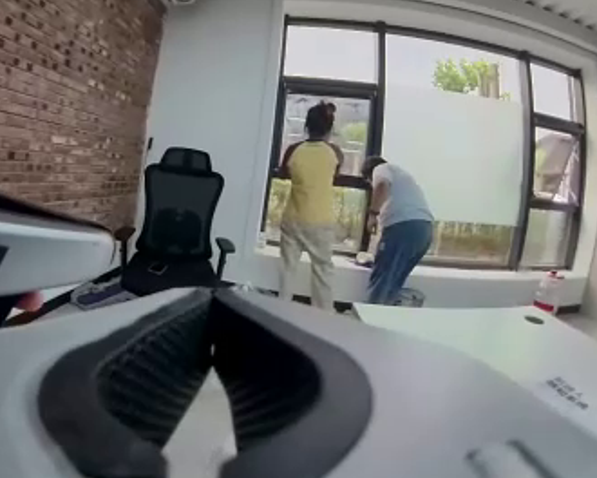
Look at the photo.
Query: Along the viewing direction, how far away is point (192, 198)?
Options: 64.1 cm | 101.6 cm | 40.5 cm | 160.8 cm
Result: 160.8 cm
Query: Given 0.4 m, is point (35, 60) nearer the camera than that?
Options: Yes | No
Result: No
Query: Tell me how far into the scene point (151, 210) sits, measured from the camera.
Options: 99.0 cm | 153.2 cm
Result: 153.2 cm
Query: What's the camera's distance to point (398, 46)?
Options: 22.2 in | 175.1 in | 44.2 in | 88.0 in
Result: 88.0 in
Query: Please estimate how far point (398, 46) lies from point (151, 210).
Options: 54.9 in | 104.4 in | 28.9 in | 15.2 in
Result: 104.4 in
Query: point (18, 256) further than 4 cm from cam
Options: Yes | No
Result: Yes
